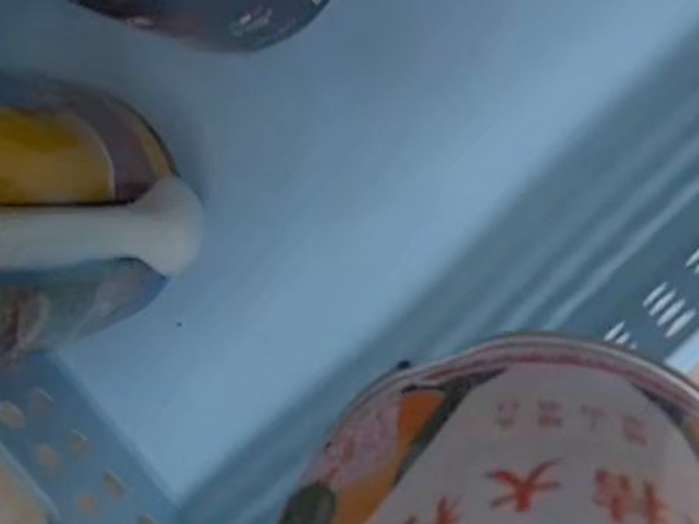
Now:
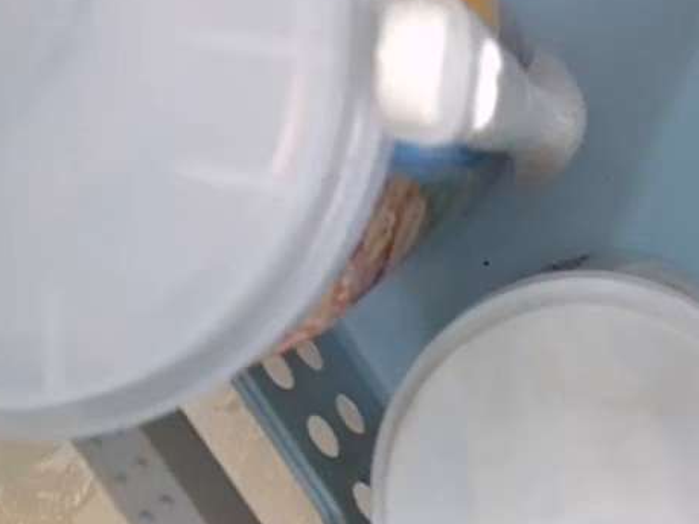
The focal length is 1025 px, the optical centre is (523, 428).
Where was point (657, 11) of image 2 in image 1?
[269, 135]
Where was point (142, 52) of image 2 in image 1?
out of view
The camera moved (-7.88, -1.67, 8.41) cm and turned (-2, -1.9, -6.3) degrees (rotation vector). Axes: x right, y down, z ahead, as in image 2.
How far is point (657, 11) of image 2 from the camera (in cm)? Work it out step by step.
Same point in image 1: (269, 135)
Lens distortion: small, but non-square pixels can throw off triangulation
Depth: about 20.3 cm
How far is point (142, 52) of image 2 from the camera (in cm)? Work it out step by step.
Same point in image 1: out of view, so can't triangulate
Depth: about 7.6 cm
